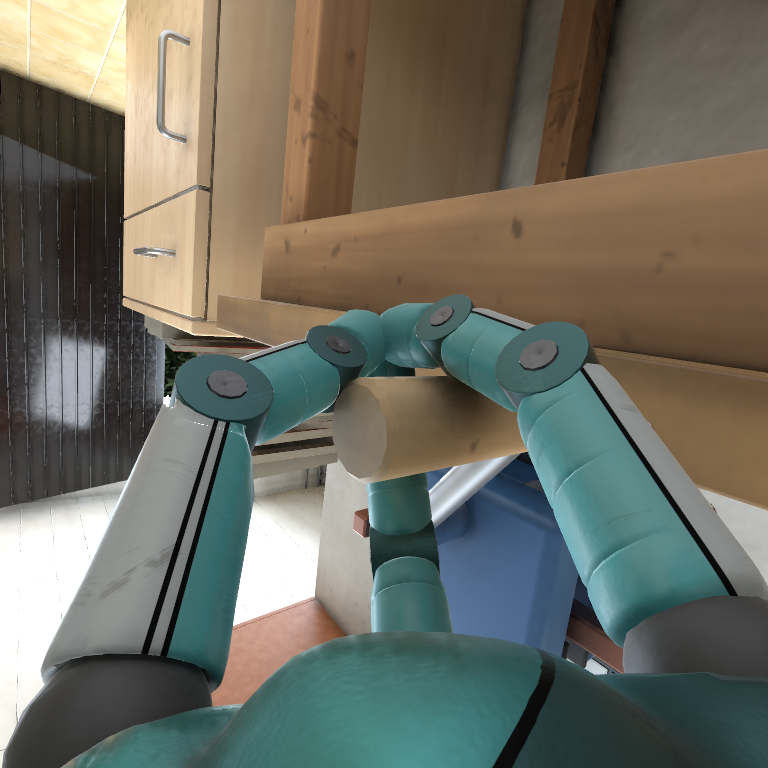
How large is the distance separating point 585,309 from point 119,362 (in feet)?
9.020

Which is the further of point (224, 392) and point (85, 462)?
point (85, 462)

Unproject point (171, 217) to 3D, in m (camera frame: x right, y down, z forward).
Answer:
(-0.323, -0.253, 0.670)

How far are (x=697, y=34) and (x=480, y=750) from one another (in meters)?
0.940

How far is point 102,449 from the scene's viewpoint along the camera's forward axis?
2.478 m

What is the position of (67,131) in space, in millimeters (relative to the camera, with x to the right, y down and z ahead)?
(-1493, -1191, 2083)

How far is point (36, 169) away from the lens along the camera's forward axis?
2023 millimetres

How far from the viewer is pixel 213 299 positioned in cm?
61.1

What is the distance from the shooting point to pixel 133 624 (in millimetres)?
49

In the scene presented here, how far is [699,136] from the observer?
0.650 metres

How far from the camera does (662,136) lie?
687 millimetres

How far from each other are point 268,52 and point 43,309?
2.169m

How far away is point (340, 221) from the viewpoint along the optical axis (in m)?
0.375

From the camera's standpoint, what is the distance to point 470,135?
2.757ft

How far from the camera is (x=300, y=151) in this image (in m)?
0.471

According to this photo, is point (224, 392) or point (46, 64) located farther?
point (46, 64)

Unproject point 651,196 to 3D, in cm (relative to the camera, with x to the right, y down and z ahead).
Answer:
(11.4, -8.0, 18.9)

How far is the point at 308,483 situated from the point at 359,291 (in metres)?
3.396

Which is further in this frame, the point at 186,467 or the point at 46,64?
the point at 46,64

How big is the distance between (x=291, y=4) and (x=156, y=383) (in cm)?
245.2

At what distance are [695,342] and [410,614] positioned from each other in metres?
0.156

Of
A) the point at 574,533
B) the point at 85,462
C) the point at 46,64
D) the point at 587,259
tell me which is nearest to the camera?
the point at 574,533

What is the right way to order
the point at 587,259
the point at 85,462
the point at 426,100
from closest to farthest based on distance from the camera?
1. the point at 587,259
2. the point at 426,100
3. the point at 85,462
